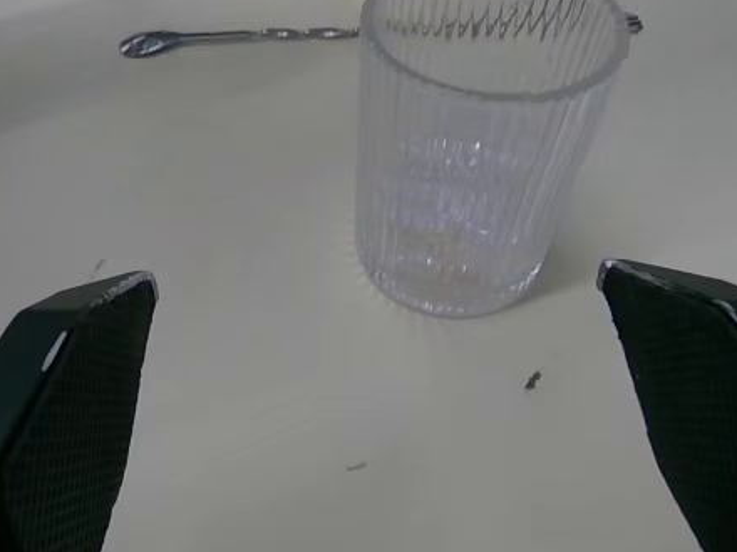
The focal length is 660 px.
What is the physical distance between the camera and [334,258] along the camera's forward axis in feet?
0.795

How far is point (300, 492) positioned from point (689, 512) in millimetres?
125

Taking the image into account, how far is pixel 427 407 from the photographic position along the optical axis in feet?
0.689

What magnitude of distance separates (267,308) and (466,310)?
6.8cm

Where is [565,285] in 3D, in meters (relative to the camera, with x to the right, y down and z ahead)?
(0.069, 0.003, 0.239)

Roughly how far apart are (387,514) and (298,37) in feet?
0.743

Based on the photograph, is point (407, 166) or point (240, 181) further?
point (240, 181)

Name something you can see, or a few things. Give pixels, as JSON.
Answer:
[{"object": "glass", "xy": [484, 146]}]

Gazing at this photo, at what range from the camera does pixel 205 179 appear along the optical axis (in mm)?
260

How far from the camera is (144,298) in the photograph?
0.095m

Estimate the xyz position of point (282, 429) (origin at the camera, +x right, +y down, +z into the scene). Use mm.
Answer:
(-27, 46, 203)

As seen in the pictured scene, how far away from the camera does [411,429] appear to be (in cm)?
20.5

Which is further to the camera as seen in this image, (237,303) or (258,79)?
(258,79)

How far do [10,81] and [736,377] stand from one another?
0.314 meters

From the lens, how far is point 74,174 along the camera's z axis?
0.850 ft

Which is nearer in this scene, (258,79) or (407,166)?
(407,166)

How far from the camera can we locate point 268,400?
208 millimetres

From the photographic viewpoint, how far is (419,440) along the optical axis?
203mm
